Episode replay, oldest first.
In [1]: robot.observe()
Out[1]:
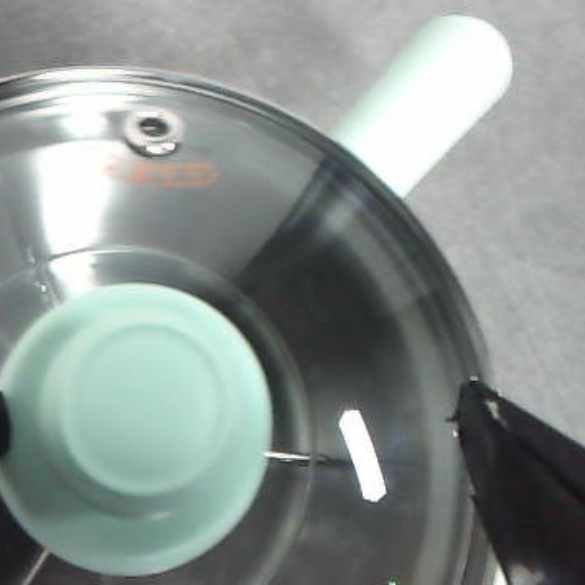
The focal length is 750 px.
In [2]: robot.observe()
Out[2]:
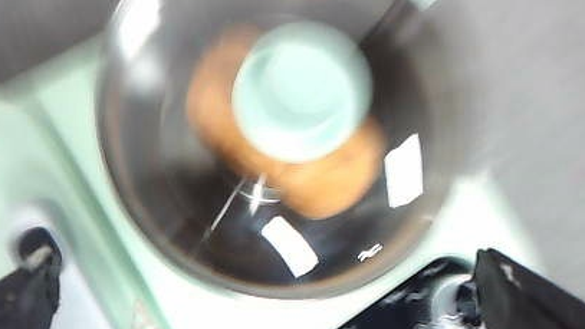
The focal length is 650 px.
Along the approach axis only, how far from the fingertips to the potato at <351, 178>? 14.8 centimetres
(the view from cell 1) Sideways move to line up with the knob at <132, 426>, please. 1.6 centimetres to the left
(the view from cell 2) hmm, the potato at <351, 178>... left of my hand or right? right
